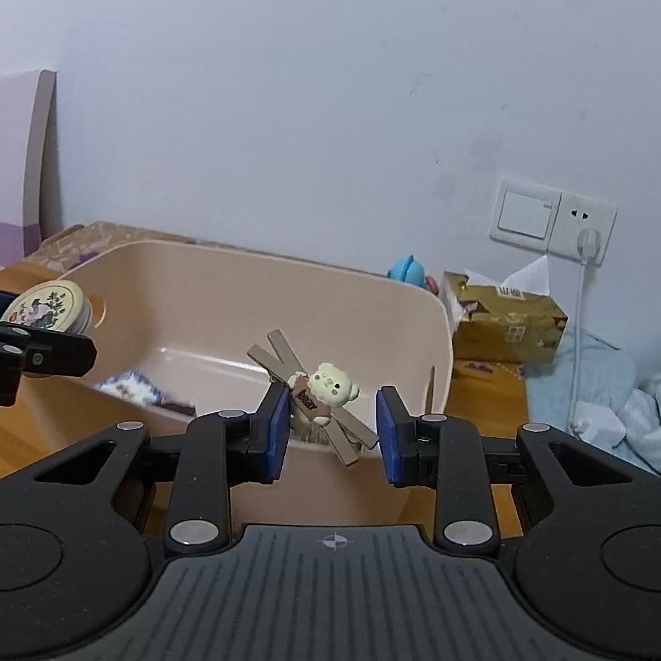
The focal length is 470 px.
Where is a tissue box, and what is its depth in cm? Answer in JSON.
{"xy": [502, 325], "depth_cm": 47.1}
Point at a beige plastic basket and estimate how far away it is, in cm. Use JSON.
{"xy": [184, 311], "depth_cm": 43.5}
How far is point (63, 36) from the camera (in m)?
0.650
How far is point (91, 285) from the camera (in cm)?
36.5
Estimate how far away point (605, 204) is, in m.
0.547
